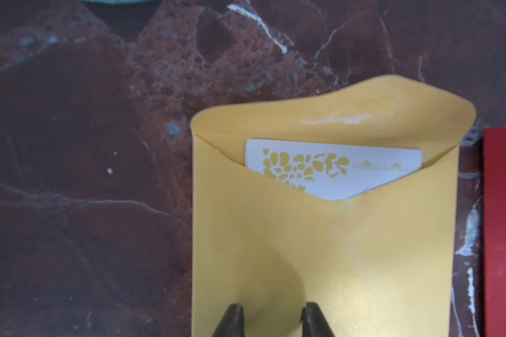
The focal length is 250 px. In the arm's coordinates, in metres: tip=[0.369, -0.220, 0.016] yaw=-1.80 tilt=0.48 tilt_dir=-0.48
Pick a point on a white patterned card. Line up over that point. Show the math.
White patterned card: at (334, 170)
Where the gripper would land: (272, 311)
Gap right in the picture ≈ 0.025 m
Gap up in the picture ≈ 0.052 m
Picture right, in the arm's axes = (cos(yaw), sin(yaw)) = (cos(-1.80), sin(-1.80)) = (-0.227, -0.974)
Picture up, in the arm's axes = (-sin(yaw), cos(yaw)) = (0.974, -0.227)
Move = gap right × picture right + gap up × picture up = 0.025 × (-0.227, -0.974) + 0.052 × (0.974, -0.227) = (0.045, -0.036) m
New position = tip + move = (0.369, -0.220) + (0.045, -0.036) = (0.414, -0.256) m
Distance to move = √(0.045² + (-0.036)²) = 0.058 m
Lined up before the move (within 0.02 m)? 0.058 ≥ 0.02, so no
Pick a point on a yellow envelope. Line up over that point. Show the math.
Yellow envelope: at (323, 262)
Where the gripper would land: (272, 311)
Gap right in the picture ≈ 0.021 m
Gap up in the picture ≈ 0.017 m
Picture right, in the arm's axes = (cos(yaw), sin(yaw)) = (cos(-1.80), sin(-1.80)) = (-0.227, -0.974)
Picture up, in the arm's axes = (-sin(yaw), cos(yaw)) = (0.974, -0.227)
Move = gap right × picture right + gap up × picture up = 0.021 × (-0.227, -0.974) + 0.017 × (0.974, -0.227) = (0.012, -0.024) m
New position = tip + move = (0.369, -0.220) + (0.012, -0.024) = (0.381, -0.244) m
Distance to move = √(0.012² + (-0.024)²) = 0.027 m
Lined up before the move (within 0.02 m)? 0.027 ≥ 0.02, so no
